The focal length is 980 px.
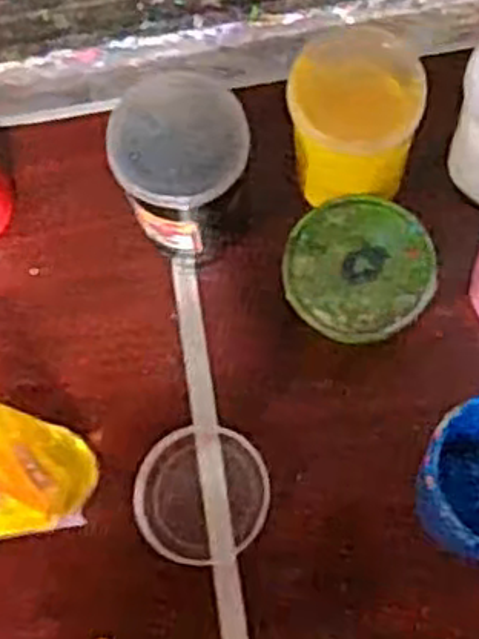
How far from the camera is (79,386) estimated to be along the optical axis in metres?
0.82

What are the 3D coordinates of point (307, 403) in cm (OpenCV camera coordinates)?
(5.6, 6.7, 80.7)

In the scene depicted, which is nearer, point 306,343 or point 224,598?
point 224,598

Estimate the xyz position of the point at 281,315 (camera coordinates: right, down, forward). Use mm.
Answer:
(36, -4, 828)

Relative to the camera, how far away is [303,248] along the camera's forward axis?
75.0 cm

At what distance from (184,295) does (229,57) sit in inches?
34.13

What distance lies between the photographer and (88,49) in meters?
1.59

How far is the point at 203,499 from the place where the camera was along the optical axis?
0.77 meters

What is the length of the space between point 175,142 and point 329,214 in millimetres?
136

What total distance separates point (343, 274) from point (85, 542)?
286mm

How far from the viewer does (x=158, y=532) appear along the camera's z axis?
76.2 centimetres

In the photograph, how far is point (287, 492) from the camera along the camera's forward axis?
788 mm

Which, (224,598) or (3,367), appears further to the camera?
(3,367)

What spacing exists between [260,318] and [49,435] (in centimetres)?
19.2

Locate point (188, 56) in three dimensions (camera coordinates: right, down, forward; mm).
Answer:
(-84, -430, 1579)

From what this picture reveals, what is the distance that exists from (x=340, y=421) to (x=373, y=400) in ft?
0.12

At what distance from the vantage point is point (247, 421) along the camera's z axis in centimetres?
79.4

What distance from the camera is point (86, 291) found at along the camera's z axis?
2.743 feet

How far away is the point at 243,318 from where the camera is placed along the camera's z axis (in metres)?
0.82

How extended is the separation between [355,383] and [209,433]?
5.06 inches
